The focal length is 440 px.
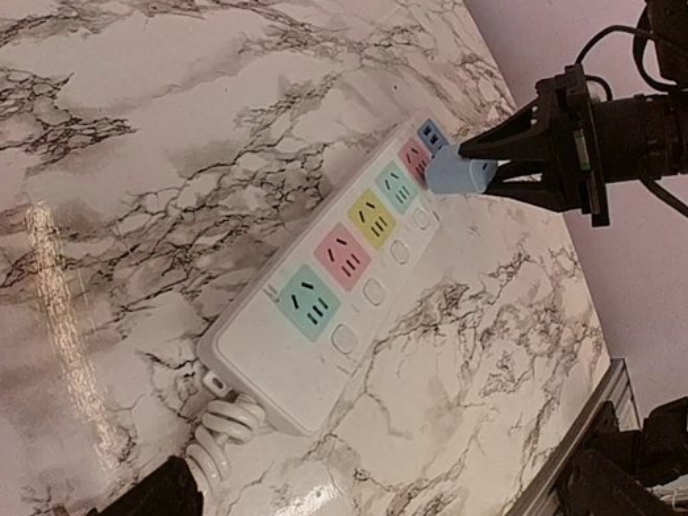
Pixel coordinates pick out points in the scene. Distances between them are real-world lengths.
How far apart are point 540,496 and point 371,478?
0.756 feet

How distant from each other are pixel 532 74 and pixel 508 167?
0.418 metres

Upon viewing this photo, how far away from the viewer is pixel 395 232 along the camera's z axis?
1.035 ft

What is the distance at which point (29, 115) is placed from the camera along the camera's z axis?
0.673 ft

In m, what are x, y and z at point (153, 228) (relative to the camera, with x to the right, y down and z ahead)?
(-0.110, -0.017, 0.239)

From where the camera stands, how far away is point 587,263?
24.64 inches

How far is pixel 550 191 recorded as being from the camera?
0.278 metres

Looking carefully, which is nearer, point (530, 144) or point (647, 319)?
point (530, 144)

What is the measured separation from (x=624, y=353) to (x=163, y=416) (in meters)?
0.675

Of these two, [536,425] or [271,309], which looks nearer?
[271,309]

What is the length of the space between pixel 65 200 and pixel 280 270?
12.9 centimetres

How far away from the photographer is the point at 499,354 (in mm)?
401

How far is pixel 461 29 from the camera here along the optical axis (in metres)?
0.577

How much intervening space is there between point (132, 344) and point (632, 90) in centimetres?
66.7

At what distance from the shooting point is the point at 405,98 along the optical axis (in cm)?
42.9

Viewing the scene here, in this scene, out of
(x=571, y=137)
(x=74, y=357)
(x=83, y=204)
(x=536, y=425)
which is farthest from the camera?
(x=536, y=425)

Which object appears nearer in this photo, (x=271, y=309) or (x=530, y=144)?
(x=271, y=309)

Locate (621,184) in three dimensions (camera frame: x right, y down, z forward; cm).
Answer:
(40.8, -10.8, 56.1)

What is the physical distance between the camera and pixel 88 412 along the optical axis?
0.619 ft

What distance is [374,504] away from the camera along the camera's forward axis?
0.270 m

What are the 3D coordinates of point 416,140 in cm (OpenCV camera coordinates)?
(6.1, -10.0, 36.6)

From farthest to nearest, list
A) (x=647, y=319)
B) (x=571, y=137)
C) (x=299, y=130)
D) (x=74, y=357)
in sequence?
(x=647, y=319) → (x=299, y=130) → (x=571, y=137) → (x=74, y=357)

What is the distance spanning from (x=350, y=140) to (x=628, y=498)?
333 millimetres
